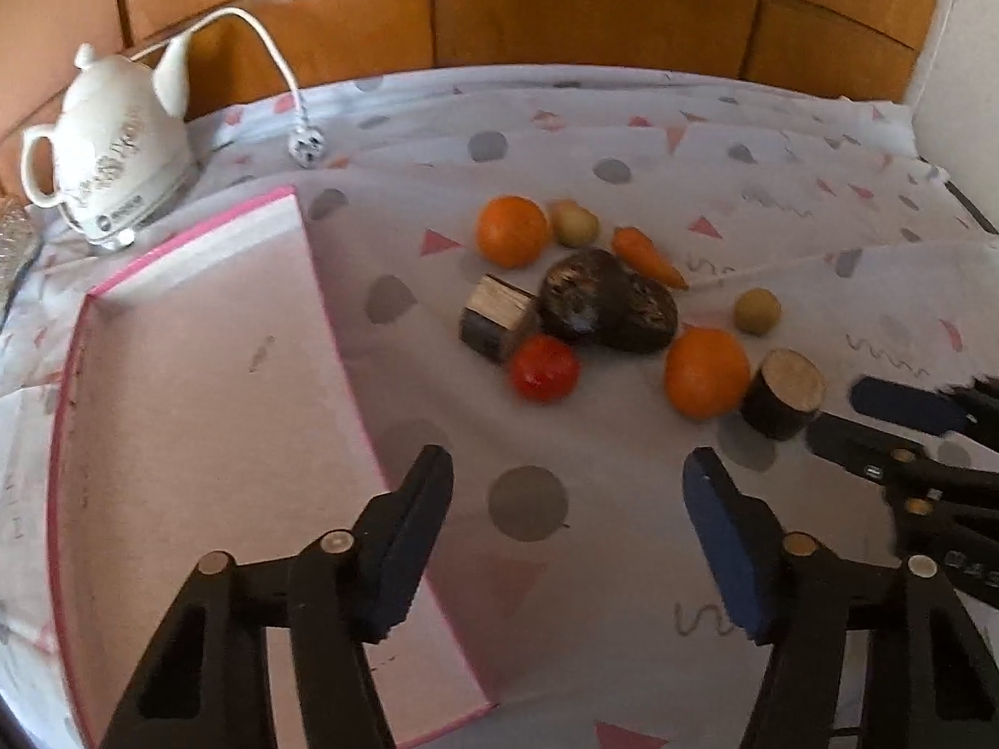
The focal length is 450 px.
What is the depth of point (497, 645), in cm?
12.6
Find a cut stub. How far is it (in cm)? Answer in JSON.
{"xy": [787, 390], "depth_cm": 17.9}
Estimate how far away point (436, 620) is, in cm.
12.7
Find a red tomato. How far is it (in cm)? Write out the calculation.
Position in the image: (543, 366)
Edge pixels: (516, 352), (572, 389)
Apparent size = √((572 - 516)² + (389 - 352)²) = 67 px
True size ≈ 2.8 cm
Distance = focal length · true size / apparent size = 450 · 2.8 / 67 = 18.8 cm
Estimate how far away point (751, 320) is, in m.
0.230
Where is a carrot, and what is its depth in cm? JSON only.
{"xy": [633, 248], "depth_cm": 25.6}
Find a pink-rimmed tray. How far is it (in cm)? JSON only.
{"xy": [206, 423], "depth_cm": 16.2}
